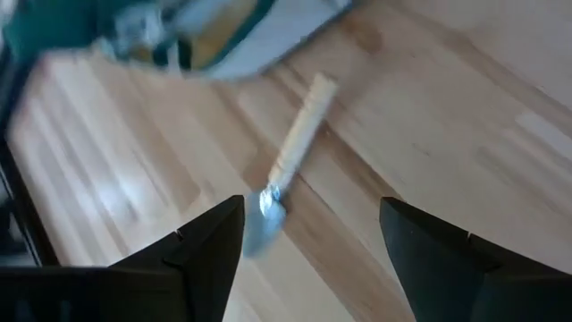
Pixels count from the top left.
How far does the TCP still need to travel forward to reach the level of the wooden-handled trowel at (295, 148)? 4.3 inches
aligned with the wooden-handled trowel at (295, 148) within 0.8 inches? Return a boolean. true
